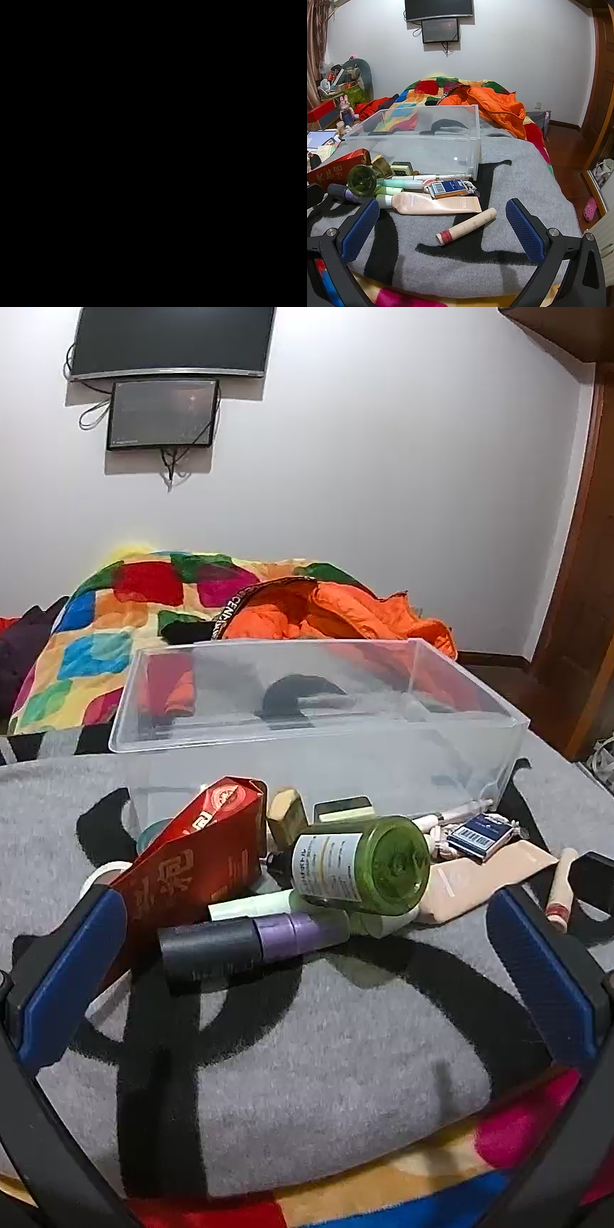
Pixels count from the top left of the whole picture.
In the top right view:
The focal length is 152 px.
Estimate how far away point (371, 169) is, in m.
0.170
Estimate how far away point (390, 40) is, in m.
1.342
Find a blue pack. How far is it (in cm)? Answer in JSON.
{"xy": [448, 188], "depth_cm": 20.9}
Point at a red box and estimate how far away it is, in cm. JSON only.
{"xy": [329, 169], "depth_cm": 20.7}
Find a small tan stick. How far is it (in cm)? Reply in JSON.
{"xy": [466, 225], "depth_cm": 16.3}
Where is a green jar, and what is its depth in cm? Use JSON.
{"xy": [362, 181], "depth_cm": 16.7}
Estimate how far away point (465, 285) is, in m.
0.112
